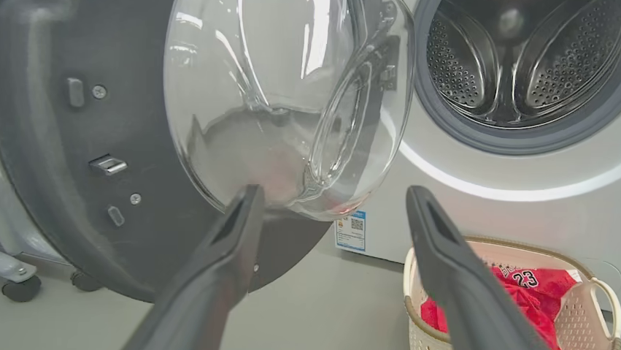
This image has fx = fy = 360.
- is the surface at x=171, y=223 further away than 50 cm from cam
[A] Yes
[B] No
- [B]
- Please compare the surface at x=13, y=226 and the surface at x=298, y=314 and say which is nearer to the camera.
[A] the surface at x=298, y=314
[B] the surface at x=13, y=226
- [A]
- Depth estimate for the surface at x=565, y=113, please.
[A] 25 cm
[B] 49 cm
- [B]
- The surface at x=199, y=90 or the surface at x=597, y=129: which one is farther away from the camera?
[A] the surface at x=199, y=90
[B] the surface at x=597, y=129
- [B]
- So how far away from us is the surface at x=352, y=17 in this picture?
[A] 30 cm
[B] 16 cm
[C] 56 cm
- [A]
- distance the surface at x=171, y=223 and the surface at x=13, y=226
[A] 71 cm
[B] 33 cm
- [A]
